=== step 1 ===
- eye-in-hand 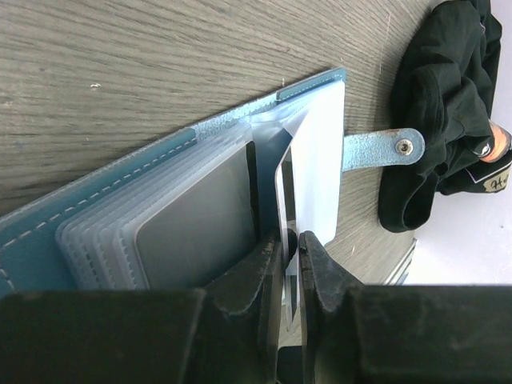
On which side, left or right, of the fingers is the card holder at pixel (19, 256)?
left

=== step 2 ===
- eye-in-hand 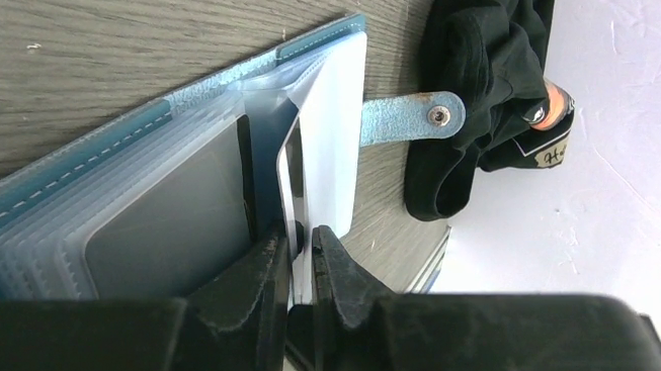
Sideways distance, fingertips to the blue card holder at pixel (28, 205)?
left: 1.8 in

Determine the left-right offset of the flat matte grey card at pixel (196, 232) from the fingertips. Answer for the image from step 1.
left: 1.0 in

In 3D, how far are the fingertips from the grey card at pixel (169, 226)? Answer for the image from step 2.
2.5 in

